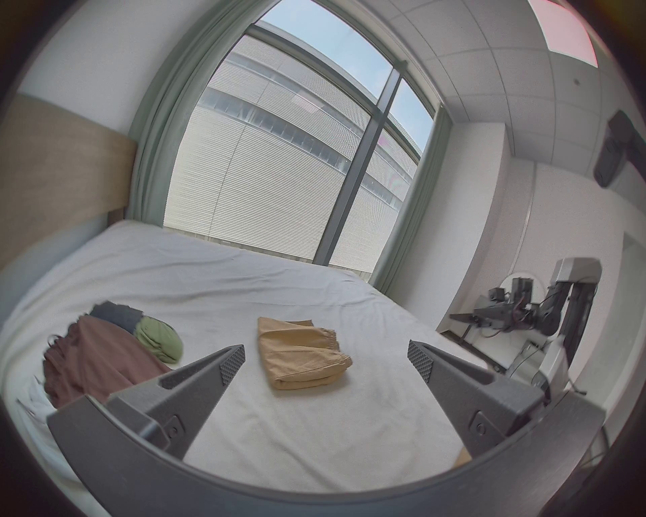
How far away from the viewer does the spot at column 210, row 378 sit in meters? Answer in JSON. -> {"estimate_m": 0.06}
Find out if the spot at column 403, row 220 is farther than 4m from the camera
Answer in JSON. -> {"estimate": false}
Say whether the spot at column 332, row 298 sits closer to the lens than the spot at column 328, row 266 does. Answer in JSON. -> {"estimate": true}
